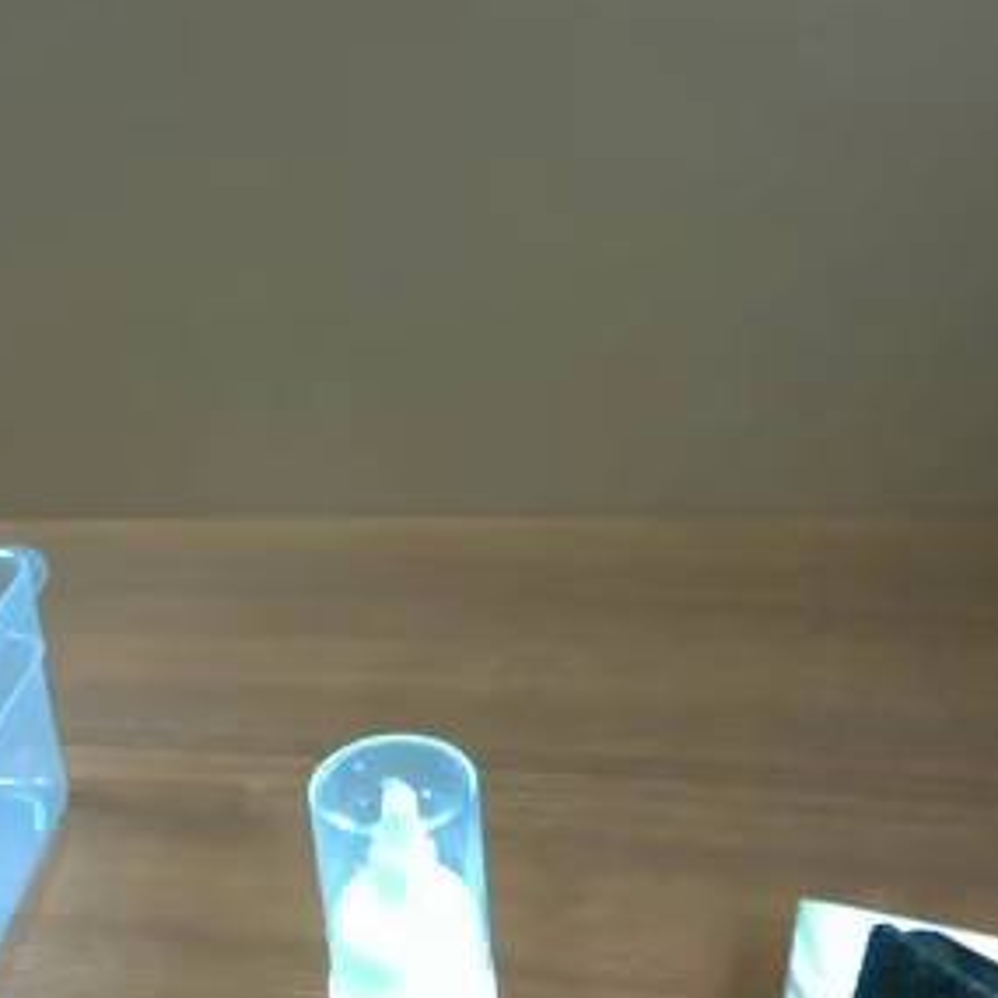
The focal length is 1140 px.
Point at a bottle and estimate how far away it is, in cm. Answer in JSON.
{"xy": [393, 786], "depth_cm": 19.3}
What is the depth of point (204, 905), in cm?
36.9
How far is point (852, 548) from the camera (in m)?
0.54
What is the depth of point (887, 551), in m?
0.53
